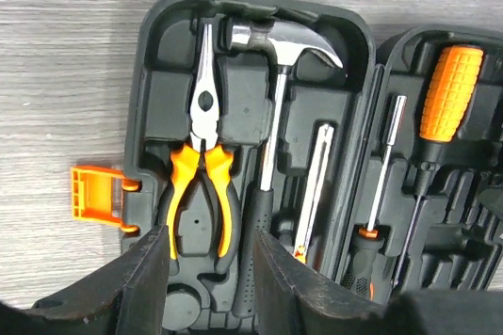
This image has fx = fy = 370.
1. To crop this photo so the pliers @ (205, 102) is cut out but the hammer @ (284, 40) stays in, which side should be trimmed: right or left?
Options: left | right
left
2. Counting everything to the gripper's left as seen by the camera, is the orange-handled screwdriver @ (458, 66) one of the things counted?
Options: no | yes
no
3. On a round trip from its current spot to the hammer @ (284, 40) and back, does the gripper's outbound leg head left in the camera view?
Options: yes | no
no
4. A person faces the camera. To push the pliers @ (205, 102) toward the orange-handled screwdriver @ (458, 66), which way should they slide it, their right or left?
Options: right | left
left
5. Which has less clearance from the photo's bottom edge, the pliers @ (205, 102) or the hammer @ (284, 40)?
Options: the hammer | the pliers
the pliers
